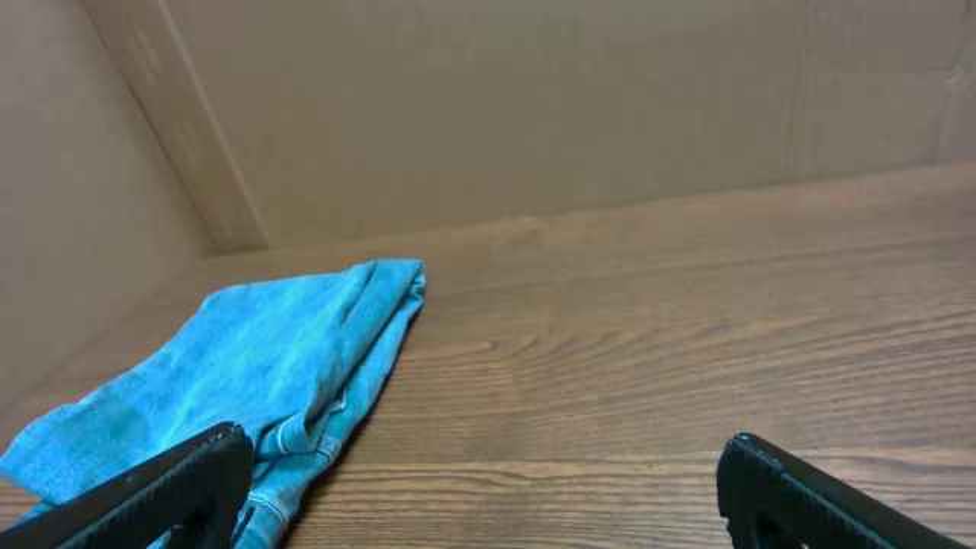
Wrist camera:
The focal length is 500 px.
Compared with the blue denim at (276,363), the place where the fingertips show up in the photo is lower.
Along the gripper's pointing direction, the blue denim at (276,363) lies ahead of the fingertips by 9 in.
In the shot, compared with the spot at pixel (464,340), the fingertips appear lower.
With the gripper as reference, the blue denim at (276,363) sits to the left.
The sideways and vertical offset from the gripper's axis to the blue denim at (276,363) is 6 in left and 6 in down.
